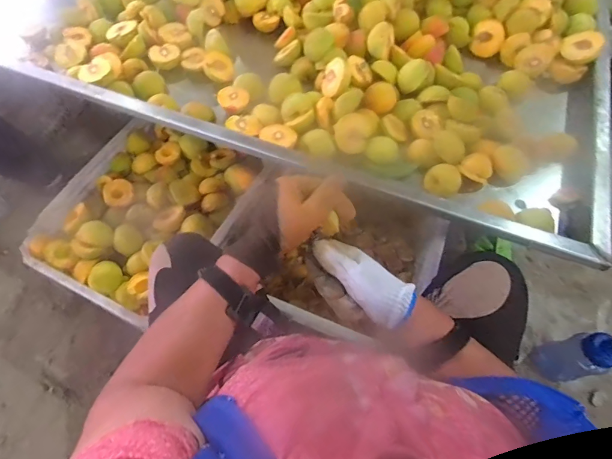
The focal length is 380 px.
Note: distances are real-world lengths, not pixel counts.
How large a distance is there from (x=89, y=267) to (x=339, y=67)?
2.035 ft

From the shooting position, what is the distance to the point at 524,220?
0.63 m

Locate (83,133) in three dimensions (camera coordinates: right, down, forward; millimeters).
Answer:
(-703, -301, 1170)

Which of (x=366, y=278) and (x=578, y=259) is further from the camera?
(x=578, y=259)

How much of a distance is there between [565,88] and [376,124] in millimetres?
400

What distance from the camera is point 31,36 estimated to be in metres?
0.80

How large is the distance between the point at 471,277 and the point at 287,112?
41.1 cm

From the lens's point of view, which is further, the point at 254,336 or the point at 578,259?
the point at 578,259

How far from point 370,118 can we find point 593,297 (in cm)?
74.5

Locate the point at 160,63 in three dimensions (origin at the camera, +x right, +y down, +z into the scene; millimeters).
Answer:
(-301, -342, 773)

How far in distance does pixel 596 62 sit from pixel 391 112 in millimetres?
395

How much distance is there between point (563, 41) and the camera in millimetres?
794

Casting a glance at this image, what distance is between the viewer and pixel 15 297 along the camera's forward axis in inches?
36.94

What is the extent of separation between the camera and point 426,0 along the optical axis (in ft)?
2.87

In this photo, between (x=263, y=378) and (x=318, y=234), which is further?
(x=318, y=234)

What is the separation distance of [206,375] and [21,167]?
1031 mm

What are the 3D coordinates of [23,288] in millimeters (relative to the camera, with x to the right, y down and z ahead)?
(-735, 154, 956)

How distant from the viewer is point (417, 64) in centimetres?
71.5

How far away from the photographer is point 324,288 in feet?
1.56

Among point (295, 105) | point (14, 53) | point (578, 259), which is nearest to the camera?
point (578, 259)

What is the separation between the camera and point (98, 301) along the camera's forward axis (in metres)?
0.66

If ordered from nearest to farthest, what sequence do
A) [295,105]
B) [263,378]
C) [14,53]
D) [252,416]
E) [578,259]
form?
1. [252,416]
2. [263,378]
3. [578,259]
4. [295,105]
5. [14,53]

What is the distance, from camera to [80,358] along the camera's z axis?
887 mm
